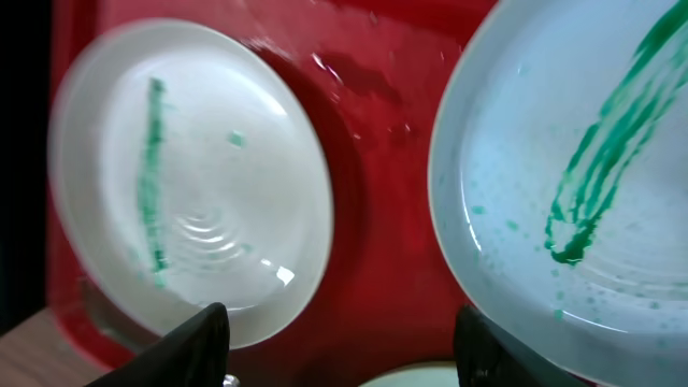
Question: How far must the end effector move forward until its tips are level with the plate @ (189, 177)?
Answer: About 0.119 m along the axis.

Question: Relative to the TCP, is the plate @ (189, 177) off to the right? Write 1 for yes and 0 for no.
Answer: 0

